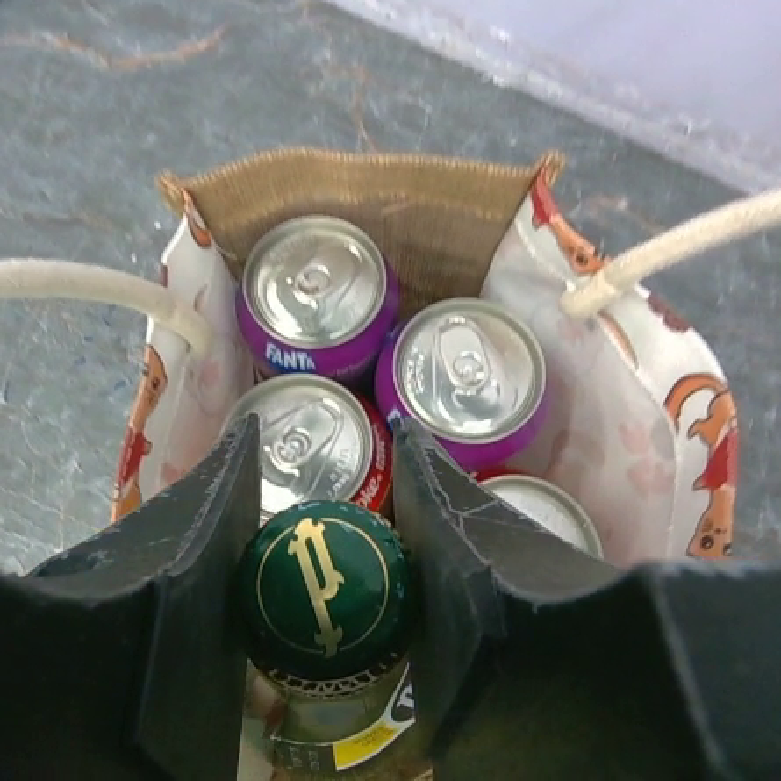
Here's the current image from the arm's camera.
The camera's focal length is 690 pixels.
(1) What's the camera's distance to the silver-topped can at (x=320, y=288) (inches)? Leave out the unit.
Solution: 10.2
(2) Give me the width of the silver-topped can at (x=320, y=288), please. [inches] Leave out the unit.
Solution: 2.4
